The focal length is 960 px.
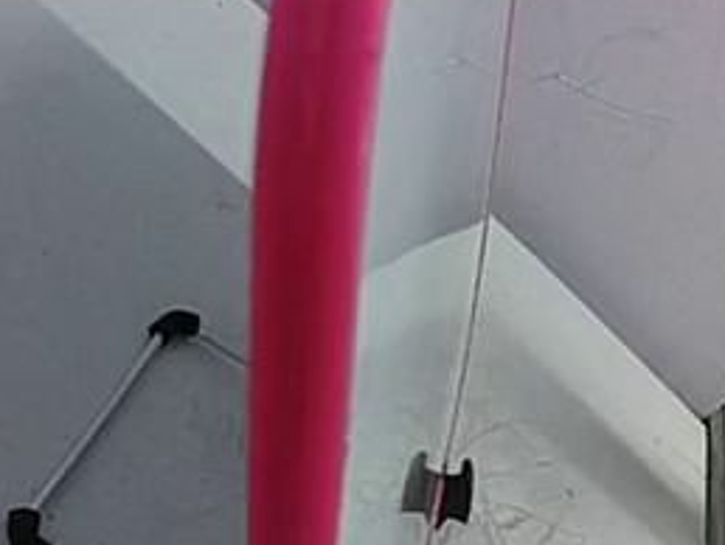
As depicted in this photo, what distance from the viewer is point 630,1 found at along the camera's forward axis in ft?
2.221

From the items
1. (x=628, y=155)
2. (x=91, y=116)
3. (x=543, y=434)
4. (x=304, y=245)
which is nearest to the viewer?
(x=304, y=245)

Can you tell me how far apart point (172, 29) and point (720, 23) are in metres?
0.395

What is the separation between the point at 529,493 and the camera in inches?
20.76

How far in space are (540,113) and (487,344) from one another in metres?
0.219

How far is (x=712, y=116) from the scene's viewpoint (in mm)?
691

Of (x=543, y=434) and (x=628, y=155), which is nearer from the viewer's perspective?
(x=543, y=434)

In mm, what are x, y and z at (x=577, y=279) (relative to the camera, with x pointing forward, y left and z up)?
(771, -176, -5)

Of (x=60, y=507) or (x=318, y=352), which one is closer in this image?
(x=318, y=352)

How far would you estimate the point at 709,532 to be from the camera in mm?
642

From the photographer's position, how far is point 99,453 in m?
0.354

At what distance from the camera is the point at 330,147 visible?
1.92 inches

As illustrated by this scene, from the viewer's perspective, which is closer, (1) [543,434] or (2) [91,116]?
(2) [91,116]

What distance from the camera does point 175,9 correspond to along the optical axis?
2.094ft

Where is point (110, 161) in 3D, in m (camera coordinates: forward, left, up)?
(0.478, 0.129, 0.058)

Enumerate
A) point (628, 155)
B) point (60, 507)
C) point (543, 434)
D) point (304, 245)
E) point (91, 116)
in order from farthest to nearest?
1. point (628, 155)
2. point (543, 434)
3. point (91, 116)
4. point (60, 507)
5. point (304, 245)

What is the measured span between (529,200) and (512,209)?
1.5 cm

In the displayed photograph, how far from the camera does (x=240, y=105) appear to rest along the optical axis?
60.4 centimetres

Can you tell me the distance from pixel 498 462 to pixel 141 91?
29.6cm

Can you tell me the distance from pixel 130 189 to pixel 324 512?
1.423 feet

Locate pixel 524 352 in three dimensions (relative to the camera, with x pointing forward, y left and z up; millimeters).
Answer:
(631, -108, -53)

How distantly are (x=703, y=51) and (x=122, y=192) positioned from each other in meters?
0.446

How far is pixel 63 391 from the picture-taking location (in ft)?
1.191
